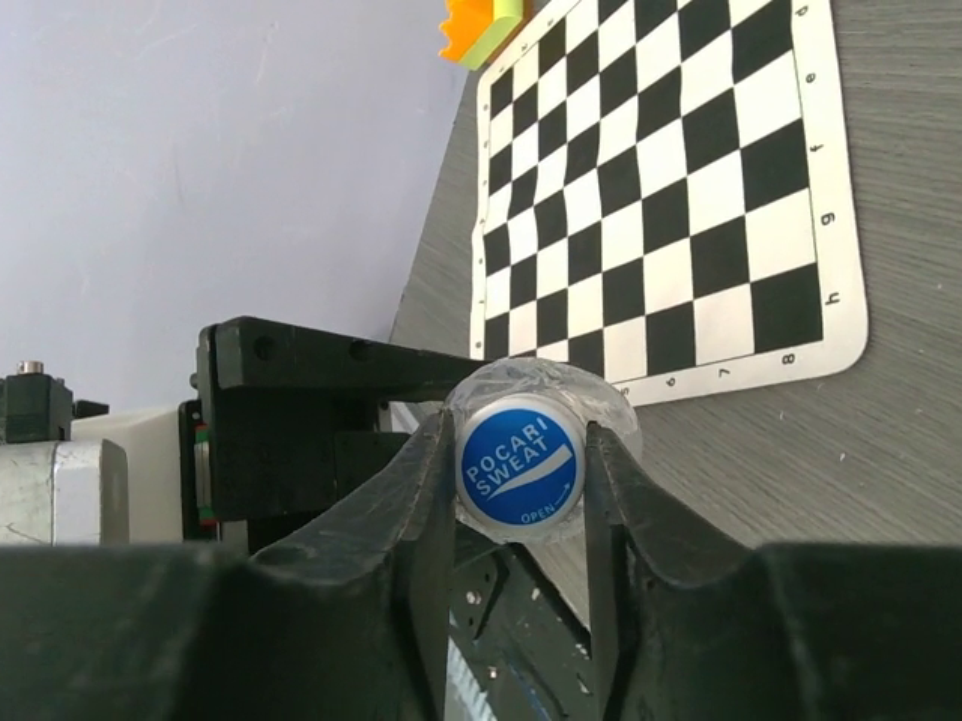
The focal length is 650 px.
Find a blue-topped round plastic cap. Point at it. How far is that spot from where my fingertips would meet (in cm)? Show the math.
Where the fingertips would meet: pixel (523, 436), depth: about 14.9 cm
Blue-topped round plastic cap: pixel (522, 469), depth: about 13.0 cm
Ahead = object depth - fingertip depth = 13.0 - 14.9 = -1.9 cm
Right of the fingertips: about 0.0 cm
Down from the fingertips: about 0.5 cm
Distance = sqrt(ahead^2 + right^2 + down^2) = sqrt((-1.9)^2 + 0.0^2 + 0.5^2) = 2.0 cm
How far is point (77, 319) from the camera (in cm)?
63.0
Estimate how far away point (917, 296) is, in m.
0.257
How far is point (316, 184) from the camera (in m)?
0.683
